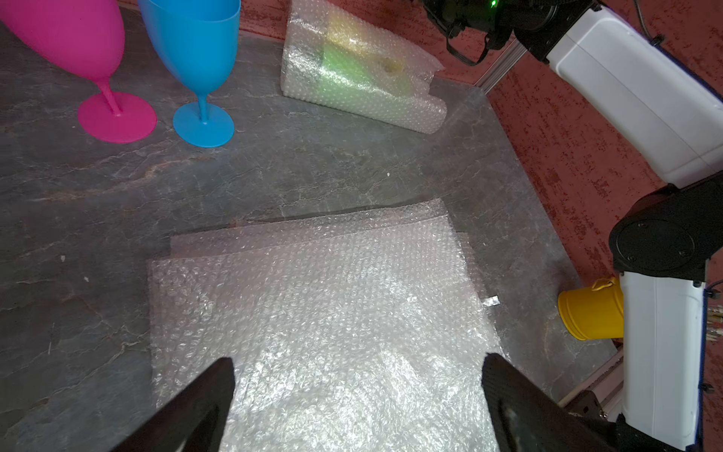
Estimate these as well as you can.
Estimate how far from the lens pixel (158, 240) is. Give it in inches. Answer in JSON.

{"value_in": 11.2}

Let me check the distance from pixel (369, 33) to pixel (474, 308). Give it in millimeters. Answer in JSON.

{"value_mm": 486}

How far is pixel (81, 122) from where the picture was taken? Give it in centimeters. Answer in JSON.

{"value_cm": 29.8}

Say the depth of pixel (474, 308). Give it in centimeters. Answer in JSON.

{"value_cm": 38.7}

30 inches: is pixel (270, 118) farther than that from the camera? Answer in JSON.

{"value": false}

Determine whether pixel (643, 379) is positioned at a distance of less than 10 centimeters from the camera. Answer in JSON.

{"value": false}

